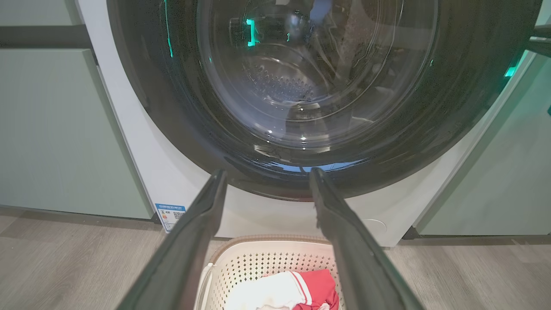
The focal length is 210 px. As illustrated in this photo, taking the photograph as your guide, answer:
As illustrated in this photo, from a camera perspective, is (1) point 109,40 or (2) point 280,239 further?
(2) point 280,239

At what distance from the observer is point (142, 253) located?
1.777ft

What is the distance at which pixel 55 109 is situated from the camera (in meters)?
0.340

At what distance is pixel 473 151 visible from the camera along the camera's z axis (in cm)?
37.7

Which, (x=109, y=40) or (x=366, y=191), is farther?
(x=366, y=191)

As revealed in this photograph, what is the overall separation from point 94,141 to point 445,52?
1.835ft

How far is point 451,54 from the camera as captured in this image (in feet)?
0.826

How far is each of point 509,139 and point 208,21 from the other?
0.524 meters

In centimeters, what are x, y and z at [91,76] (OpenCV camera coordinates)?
(-27.0, -10.8, 30.7)

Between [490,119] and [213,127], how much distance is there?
450mm

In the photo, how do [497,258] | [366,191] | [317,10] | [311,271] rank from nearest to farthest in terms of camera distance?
[317,10], [366,191], [311,271], [497,258]

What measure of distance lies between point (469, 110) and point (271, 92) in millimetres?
273

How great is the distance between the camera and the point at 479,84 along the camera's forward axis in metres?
0.254

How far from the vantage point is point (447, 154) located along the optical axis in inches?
14.29

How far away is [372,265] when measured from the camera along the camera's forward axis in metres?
0.061

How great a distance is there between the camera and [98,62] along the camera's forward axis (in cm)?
29.3

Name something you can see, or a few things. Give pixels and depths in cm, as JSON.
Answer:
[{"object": "dark horizontal strip", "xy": [43, 36], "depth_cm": 27.5}]

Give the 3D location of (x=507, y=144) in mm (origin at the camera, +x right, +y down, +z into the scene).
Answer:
(416, -8, 355)
